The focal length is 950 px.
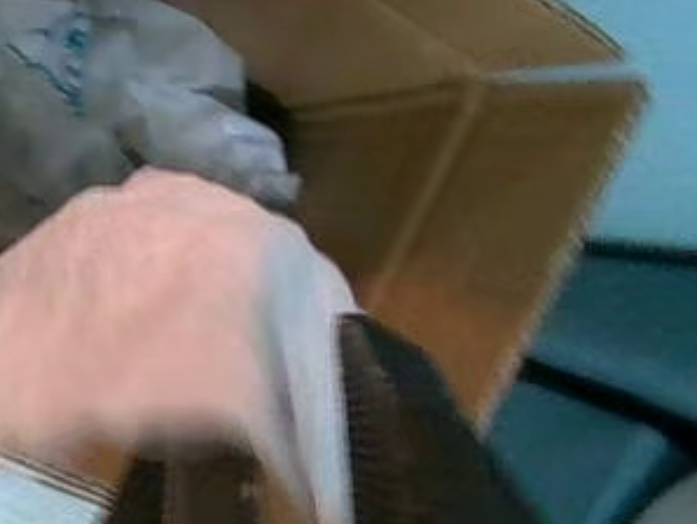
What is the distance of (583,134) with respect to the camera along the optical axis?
356 mm

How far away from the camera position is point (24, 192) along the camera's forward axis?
1.535 ft

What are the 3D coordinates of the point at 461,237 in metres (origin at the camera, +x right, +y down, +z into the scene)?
(0.045, -0.010, 0.395)

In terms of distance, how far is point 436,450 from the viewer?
0.262 ft

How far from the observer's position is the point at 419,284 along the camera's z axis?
0.404 meters

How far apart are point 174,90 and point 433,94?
148 millimetres

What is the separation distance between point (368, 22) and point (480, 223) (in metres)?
0.110

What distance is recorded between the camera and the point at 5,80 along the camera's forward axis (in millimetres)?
445

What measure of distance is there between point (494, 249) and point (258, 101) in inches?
9.93

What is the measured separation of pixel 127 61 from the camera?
1.641 ft

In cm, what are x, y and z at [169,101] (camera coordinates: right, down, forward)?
(-9.8, -8.8, 50.9)

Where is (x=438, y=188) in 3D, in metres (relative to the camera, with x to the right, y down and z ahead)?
(0.038, -0.033, 0.424)

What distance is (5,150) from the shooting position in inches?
17.97

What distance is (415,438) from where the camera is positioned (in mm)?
80

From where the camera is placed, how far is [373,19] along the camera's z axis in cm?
42.3
